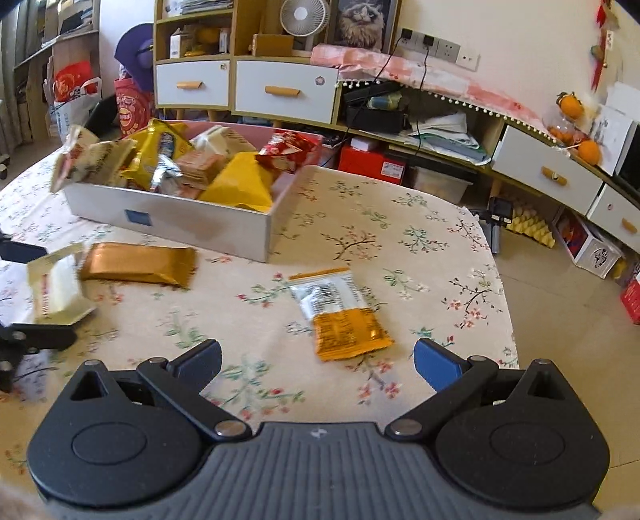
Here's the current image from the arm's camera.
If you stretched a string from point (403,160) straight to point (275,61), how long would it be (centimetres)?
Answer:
54.9cm.
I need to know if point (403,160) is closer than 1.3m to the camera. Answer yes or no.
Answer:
Yes.
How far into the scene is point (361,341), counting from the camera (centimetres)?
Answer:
18.3cm.
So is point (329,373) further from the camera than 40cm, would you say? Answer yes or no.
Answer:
No.
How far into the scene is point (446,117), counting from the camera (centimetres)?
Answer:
83.6cm.
